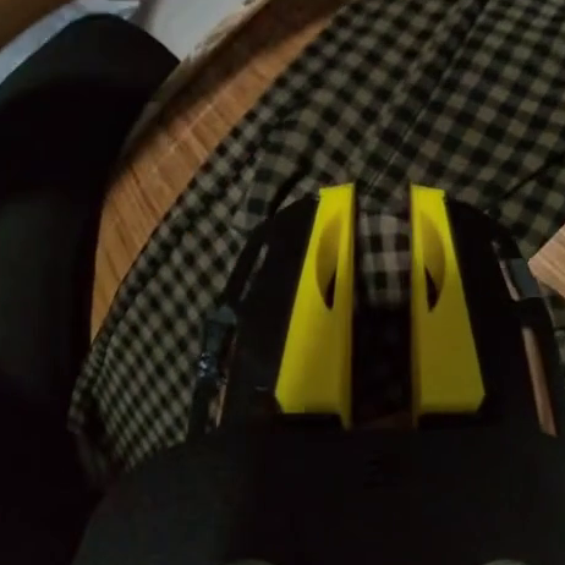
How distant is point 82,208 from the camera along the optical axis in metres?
0.288

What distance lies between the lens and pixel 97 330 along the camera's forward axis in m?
0.278

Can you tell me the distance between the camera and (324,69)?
0.185 m

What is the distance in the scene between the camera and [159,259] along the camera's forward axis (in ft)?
0.755

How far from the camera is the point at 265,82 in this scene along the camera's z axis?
0.715 ft

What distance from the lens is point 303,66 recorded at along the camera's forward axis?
0.190m
